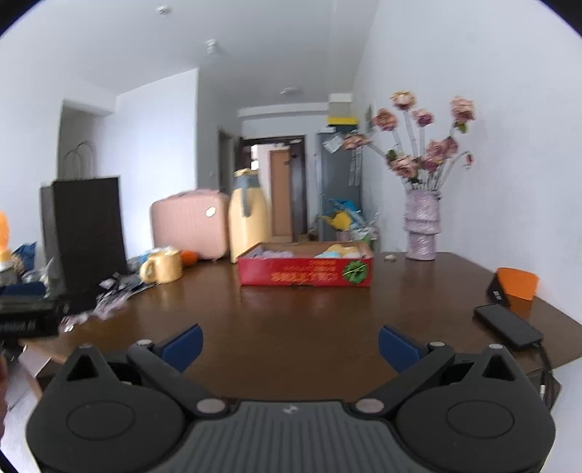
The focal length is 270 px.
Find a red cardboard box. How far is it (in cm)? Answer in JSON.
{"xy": [302, 270], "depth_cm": 63.6}
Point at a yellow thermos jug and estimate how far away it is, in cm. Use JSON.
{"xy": [249, 227], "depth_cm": 85.8}
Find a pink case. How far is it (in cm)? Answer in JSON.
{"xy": [191, 221], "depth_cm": 90.9}
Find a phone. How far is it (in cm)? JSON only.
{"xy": [514, 329], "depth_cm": 32.7}
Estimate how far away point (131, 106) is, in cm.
278.7
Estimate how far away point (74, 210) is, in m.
0.538
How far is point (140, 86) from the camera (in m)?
2.726
